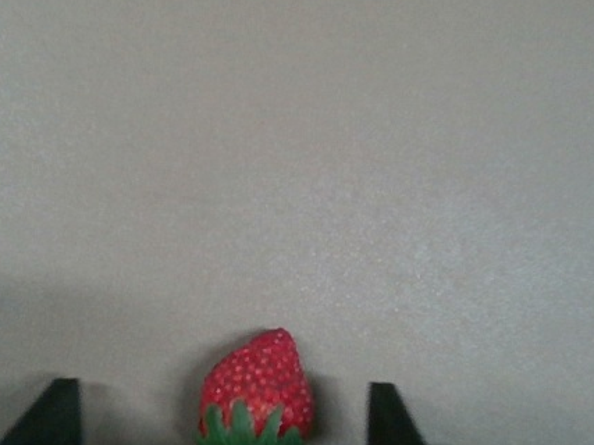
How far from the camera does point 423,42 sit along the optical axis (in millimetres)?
188

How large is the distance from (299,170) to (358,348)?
0.059m

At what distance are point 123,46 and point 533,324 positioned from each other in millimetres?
161

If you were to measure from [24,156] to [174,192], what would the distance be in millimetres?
45

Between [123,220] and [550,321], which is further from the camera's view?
[550,321]

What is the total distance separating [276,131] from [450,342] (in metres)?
0.088

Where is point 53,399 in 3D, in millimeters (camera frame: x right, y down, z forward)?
(-62, 45, 134)

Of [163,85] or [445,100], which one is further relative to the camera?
[445,100]

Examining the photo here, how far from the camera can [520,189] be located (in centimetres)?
18.9

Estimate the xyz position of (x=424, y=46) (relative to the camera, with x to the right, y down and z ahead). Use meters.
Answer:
(0.044, -0.061, 0.188)

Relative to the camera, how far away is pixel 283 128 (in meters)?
0.173

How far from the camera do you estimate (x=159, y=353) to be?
15.6cm

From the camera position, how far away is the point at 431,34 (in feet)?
0.619

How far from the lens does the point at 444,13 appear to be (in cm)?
19.1

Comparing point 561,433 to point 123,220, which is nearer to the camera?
point 123,220

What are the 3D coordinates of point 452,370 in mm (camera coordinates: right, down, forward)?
(49, 47, 176)

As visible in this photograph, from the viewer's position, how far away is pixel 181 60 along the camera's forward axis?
0.168m

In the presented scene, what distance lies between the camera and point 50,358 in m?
0.149

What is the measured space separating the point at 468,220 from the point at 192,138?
0.094 metres

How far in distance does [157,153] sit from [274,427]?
8.6 cm

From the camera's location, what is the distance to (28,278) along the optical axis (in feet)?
0.492
